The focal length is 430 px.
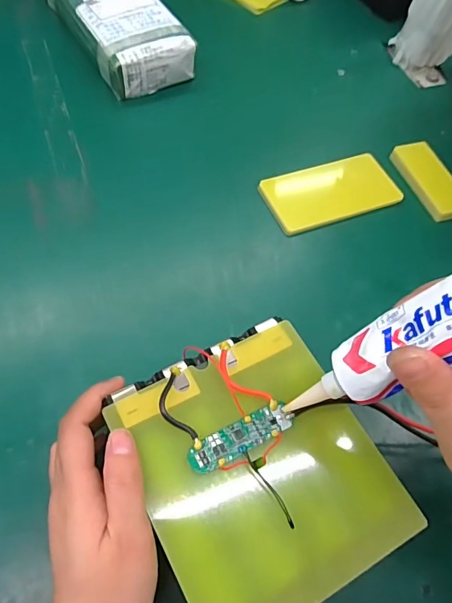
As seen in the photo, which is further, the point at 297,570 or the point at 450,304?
the point at 297,570

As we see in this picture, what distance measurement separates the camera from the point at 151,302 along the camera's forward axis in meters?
0.369

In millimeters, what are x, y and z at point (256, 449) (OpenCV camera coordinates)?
(17, 86, 244)

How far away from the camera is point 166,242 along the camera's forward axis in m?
0.414

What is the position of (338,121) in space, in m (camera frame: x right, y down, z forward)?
(0.131, -0.211, 0.527)

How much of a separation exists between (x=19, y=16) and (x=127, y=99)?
21.5 centimetres

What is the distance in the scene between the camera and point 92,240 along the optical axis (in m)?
0.404

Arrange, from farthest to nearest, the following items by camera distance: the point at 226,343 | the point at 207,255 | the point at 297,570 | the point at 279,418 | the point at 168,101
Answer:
the point at 168,101 → the point at 207,255 → the point at 226,343 → the point at 279,418 → the point at 297,570

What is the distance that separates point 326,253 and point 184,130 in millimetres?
221

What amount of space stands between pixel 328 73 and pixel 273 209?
0.809 ft

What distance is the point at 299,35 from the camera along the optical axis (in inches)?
23.78

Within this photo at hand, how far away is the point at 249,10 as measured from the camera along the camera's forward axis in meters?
0.616

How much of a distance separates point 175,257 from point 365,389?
241mm

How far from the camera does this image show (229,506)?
23.2 cm

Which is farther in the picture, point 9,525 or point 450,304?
point 9,525

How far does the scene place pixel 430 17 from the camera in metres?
0.539

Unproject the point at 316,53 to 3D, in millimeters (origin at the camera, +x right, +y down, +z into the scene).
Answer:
(116, -322, 586)

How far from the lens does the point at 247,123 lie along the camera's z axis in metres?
0.510

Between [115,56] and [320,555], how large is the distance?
489mm

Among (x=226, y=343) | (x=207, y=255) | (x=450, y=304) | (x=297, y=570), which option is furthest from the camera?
(x=207, y=255)

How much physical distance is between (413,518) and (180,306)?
22.5 centimetres

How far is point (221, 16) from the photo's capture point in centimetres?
60.2

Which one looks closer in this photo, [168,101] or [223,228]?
[223,228]
